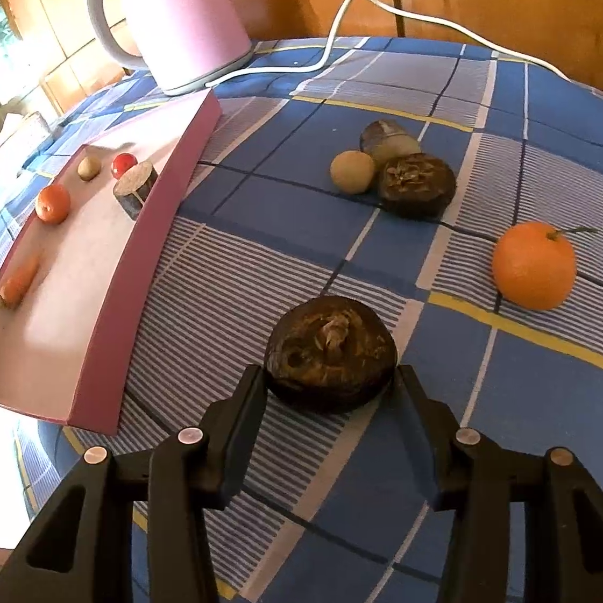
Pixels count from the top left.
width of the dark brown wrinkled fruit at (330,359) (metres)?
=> Roughly 0.045 metres.
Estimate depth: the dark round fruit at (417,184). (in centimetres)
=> It's about 16.1 centimetres away.
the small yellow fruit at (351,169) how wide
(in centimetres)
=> About 2.5 centimetres.
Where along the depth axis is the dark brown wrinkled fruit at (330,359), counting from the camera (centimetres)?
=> Its depth is about 10.6 centimetres.
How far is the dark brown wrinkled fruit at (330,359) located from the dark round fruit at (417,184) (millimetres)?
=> Just about 103 millimetres.
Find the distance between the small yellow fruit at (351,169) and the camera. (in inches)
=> About 6.9 inches.
